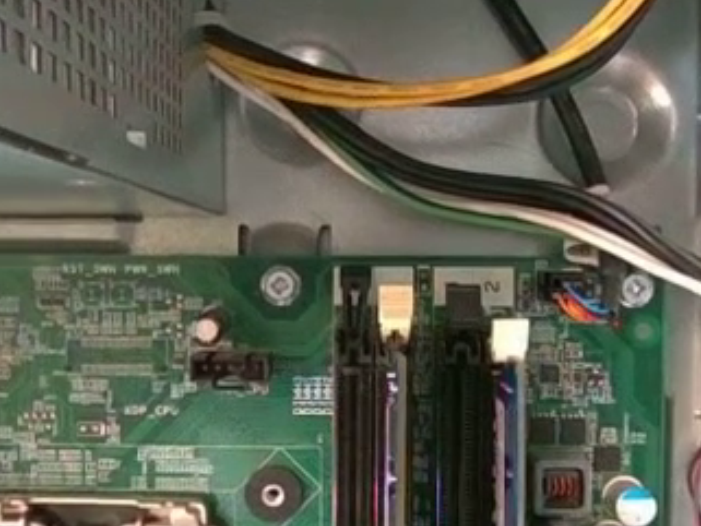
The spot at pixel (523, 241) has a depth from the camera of 18.1 centimetres.
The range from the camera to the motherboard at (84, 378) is 18.0 centimetres.
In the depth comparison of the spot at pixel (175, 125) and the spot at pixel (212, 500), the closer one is the spot at pixel (175, 125).
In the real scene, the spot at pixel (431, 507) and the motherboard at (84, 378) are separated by 7.6 centimetres, point to point.
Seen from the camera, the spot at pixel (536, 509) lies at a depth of 17.0 centimetres.
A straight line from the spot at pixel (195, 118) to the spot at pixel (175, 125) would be 1.7 centimetres long.
